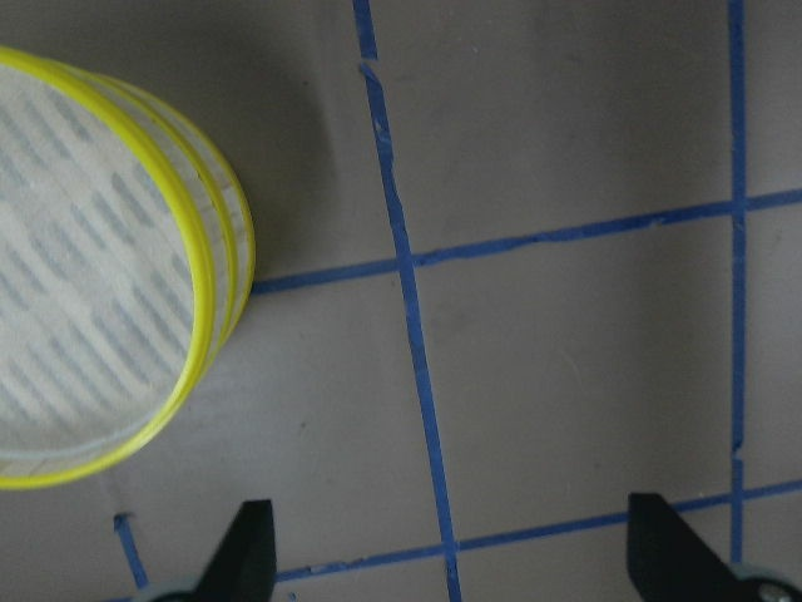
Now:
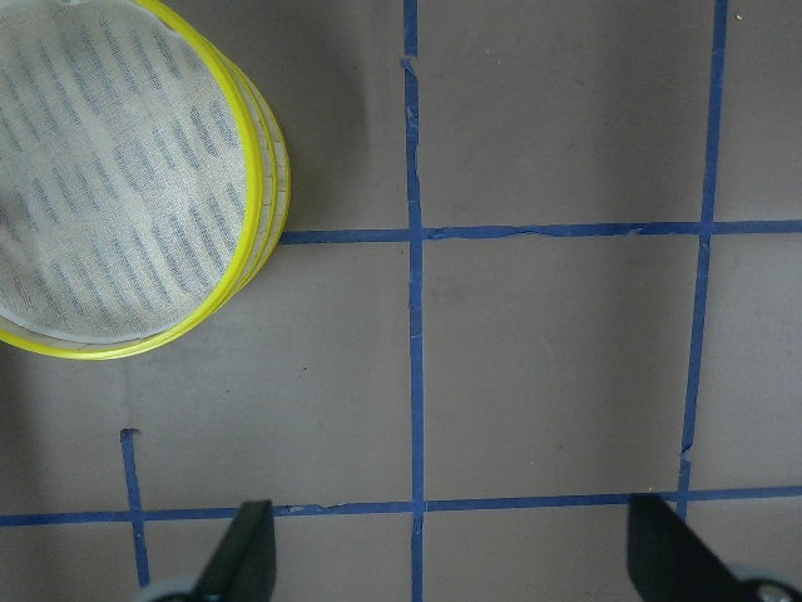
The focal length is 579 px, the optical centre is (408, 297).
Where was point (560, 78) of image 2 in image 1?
[550, 56]
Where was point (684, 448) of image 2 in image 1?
[735, 447]
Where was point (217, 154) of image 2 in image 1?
[152, 224]
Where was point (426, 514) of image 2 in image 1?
[459, 555]
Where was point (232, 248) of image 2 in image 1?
[190, 328]
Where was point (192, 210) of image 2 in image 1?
[136, 291]
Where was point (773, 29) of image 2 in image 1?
out of view
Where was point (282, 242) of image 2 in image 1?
[255, 293]
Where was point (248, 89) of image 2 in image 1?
[177, 138]
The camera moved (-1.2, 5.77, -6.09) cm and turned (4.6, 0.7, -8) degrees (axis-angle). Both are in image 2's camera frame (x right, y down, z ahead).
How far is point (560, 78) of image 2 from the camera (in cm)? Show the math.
In image 1: (550, 56)
Lens distortion: small
With the camera's turn undone = (550, 56) rotated by (-4.6, -0.7, 8) degrees = (567, 130)
Shift in y = 130 - 78 = 52 px
Pixels from centre = 130 - 297 = -167 px
Depth = (focal length × move down - pixels from centre × move ahead) / shift = (579 × 5.77 - (-167) × (-6.09)) / 52 = (3340.83 - 1017.03) / 52 = 2323.8 / 52 = 44.7 cm
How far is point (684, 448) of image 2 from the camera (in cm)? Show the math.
In image 1: (735, 447)
Lens distortion: small
With the camera's turn undone = (735, 447) rotated by (-4.6, -0.7, 8) degrees = (707, 541)
Shift in y = 541 - 448 = 93 px
Pixels from centre = 541 - 297 = 244 px
Depth = (focal length × move down - pixels from centre × move ahead) / shift = (579 × 5.77 - 244 × (-6.09)) / 93 = (3340.83 - (-1485.96)) / 93 = 4826.79 / 93 = 51.9 cm
